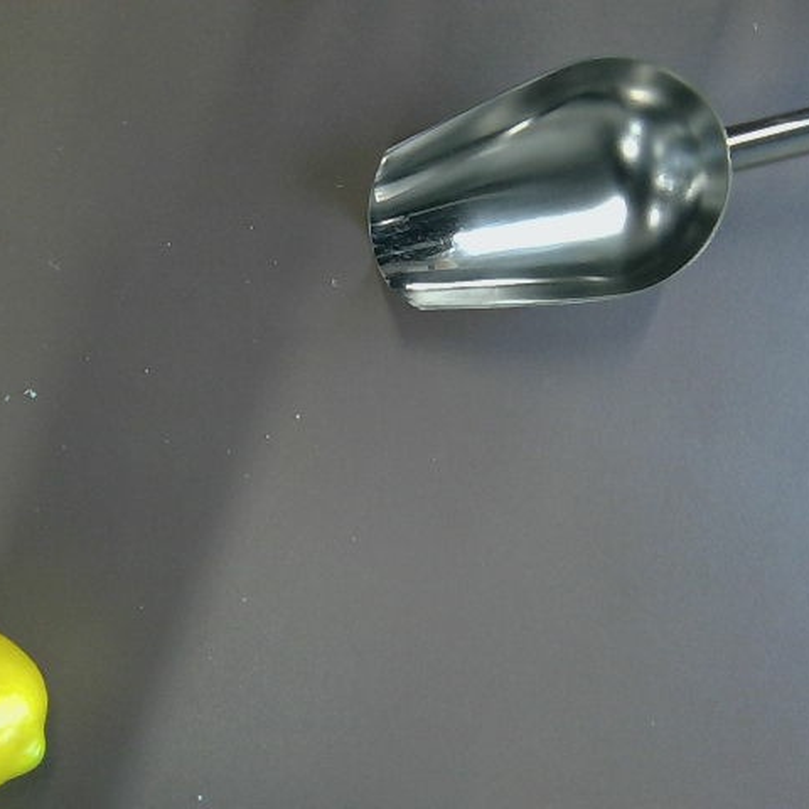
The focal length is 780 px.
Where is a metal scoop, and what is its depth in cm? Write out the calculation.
Pixel: (548, 186)
Endpoints: (633, 60), (665, 279)
Span in pixels = sqrt((665 - 633)^2 + (279 - 60)^2) = 221 px
Real span ≈ 8.9 cm
Distance from the camera = focal length * real span / span in pixels = 780 * 8.9 / 221 = 31.4 cm
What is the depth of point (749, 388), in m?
0.362
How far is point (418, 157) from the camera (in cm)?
33.1
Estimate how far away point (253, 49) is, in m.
0.348
